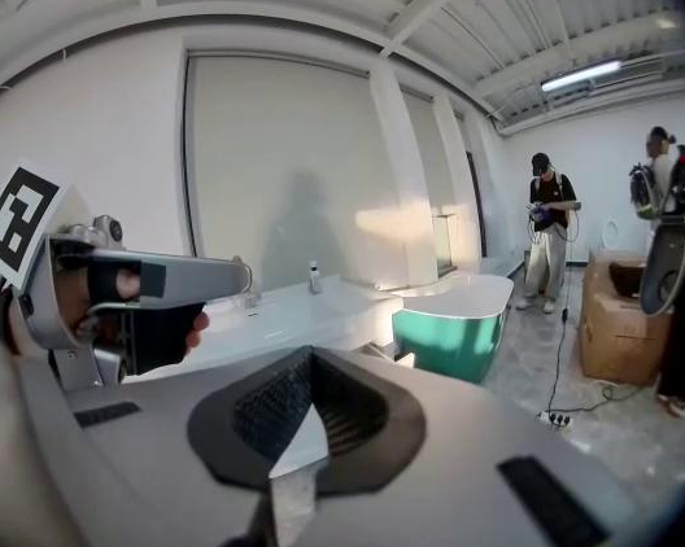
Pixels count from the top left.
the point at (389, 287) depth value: 1.563 m.
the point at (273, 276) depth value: 1.100 m.
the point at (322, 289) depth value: 0.995 m.
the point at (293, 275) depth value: 1.162 m.
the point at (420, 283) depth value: 1.622 m.
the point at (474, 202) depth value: 1.886 m.
